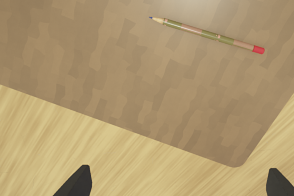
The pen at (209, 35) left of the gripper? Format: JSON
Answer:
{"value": false}
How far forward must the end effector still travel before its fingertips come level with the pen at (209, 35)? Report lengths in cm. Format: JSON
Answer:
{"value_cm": 20.5}
